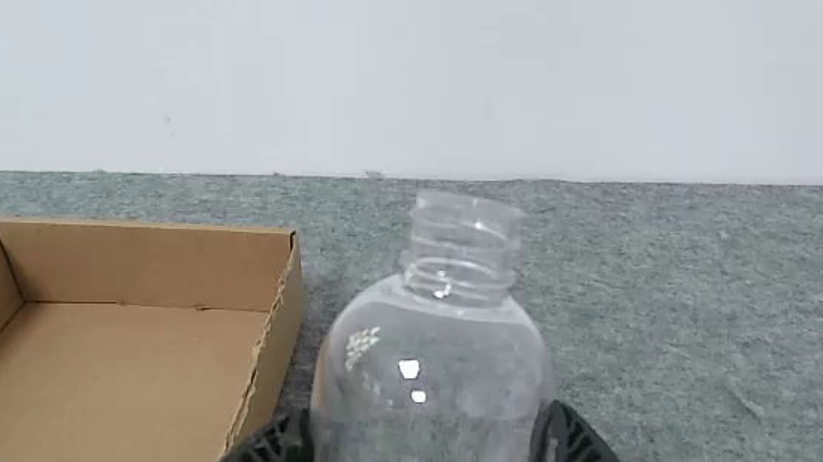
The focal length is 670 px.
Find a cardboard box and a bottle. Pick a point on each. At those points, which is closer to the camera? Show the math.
Cardboard box: at (120, 352), depth ≈ 34.4 cm
Bottle: at (430, 392), depth ≈ 11.8 cm
Comparison: 11.8 < 34.4
Closer: bottle
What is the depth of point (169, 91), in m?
0.46
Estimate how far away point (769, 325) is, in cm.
37.7
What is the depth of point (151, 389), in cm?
32.5
